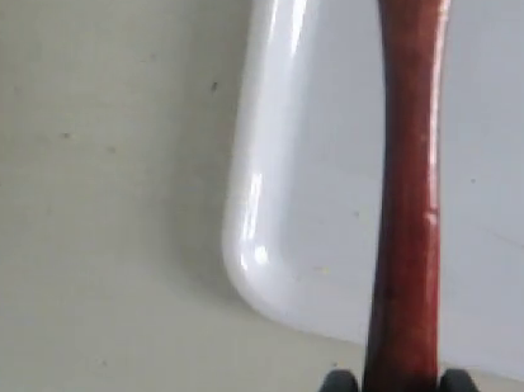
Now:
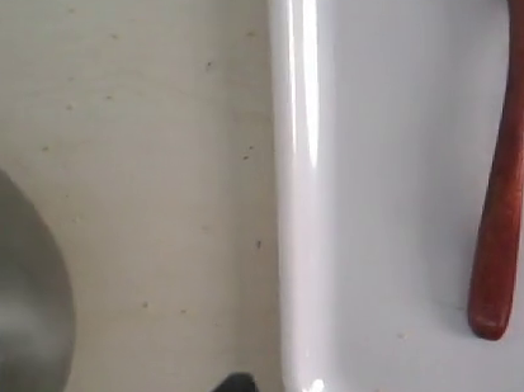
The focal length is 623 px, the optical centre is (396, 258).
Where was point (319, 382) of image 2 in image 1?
[258, 250]
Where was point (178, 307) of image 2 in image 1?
[104, 143]
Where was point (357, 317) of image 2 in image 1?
[310, 187]
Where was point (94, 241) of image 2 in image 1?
[9, 47]
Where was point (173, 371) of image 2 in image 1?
[90, 214]
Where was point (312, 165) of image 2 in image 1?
[288, 4]
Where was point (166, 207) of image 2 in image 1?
[104, 22]
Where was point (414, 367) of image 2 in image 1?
[363, 248]
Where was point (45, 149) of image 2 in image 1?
out of view
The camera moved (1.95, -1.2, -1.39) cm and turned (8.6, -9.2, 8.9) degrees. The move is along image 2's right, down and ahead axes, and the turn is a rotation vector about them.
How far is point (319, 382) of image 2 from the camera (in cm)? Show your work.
Same point in image 1: (258, 250)
Lens distortion: small
Without the rotation = (258, 250) rotated by (-8.6, 9.2, -8.9) degrees = (367, 357)
Shift in x = 367 − 319 = 48 px
Pixels from centre = 367 − 396 = -29 px
Depth = (focal length × move right − pixels from centre × move ahead) / shift = (623 × 1.95 − (-29) × (-1.39)) / 48 = (1214.85 − 40.31) / 48 = 1174.54 / 48 = 24.5 cm
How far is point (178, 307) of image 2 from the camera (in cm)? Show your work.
Same point in image 1: (104, 143)
Lens distortion: small
Without the rotation = (104, 143) rotated by (-8.6, 9.2, -8.9) degrees = (215, 277)
Shift in x = 215 − 178 = 37 px
Pixels from centre = 215 − 396 = -181 px
Depth = (focal length × move right − pixels from centre × move ahead) / shift = (623 × 1.95 − (-181) × (-1.39)) / 37 = (1214.85 − 251.59) / 37 = 963.26 / 37 = 26.0 cm
